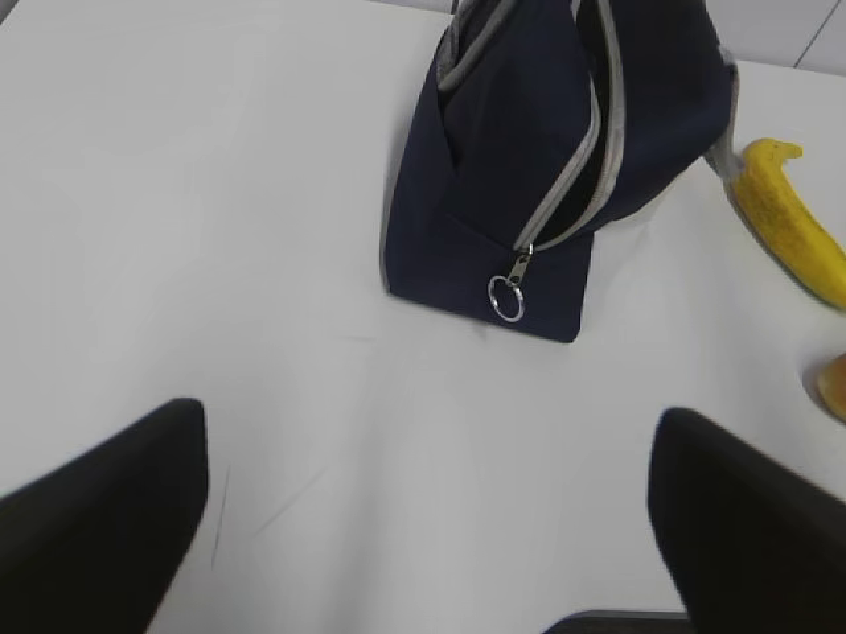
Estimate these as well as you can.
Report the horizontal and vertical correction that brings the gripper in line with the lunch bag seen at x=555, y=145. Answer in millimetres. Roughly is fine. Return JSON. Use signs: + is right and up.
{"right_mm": 63, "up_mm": 25}
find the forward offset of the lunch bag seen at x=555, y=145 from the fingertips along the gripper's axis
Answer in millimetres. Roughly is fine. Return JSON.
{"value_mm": 232}
